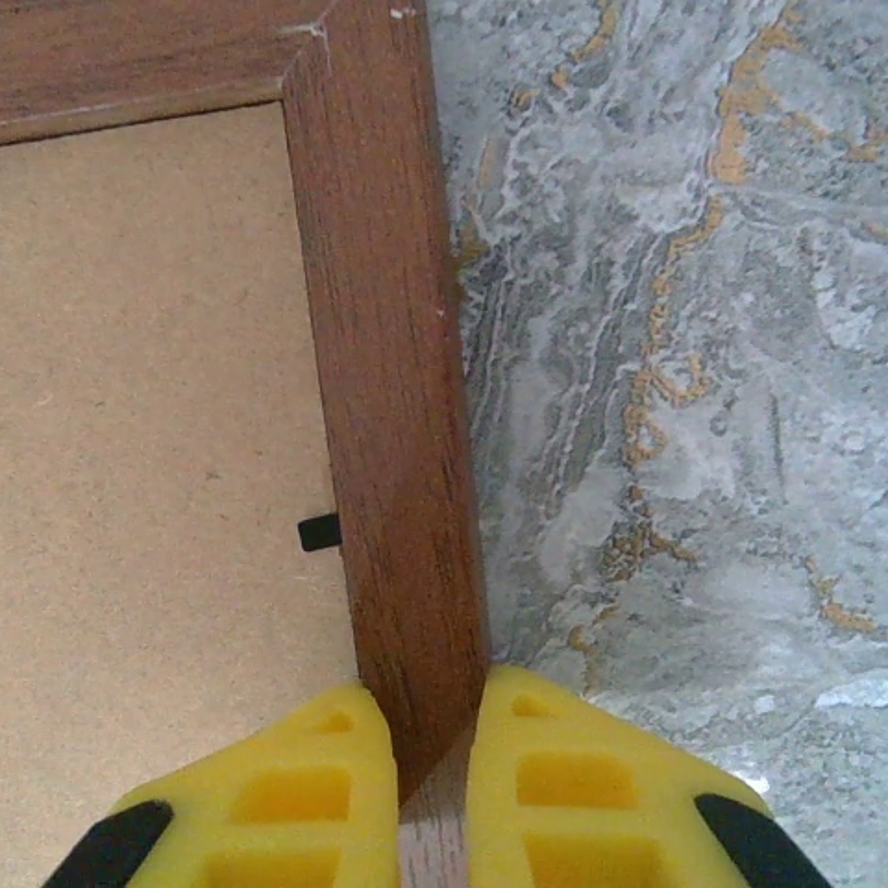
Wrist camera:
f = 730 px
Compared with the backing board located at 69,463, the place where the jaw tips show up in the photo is lower.
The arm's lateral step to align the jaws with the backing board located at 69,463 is 5.1 cm left.
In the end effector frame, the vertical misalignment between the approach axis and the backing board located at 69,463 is 2.6 cm up.
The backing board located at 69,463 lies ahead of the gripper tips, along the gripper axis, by 2.2 cm.
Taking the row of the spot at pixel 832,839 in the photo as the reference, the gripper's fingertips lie above it.
